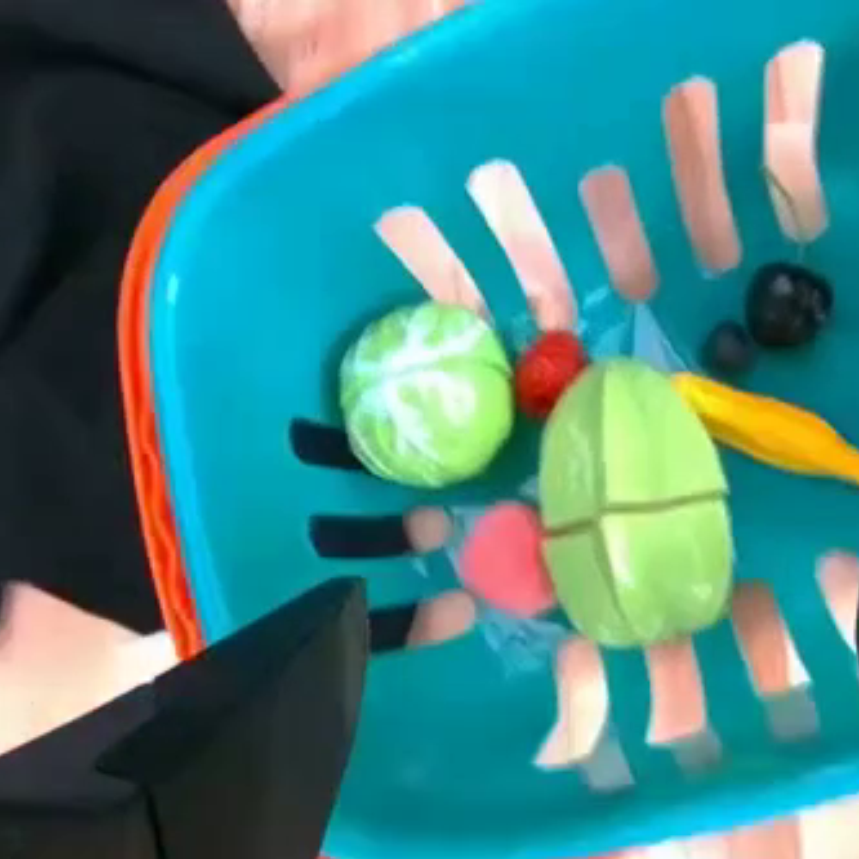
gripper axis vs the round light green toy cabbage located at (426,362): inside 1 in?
Nope
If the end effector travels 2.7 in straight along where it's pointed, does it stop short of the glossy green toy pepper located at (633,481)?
Yep
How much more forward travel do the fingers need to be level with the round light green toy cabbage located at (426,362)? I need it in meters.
0.124 m
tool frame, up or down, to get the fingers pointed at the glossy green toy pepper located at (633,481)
Down
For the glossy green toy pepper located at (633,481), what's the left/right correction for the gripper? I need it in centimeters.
1.1 cm to the right
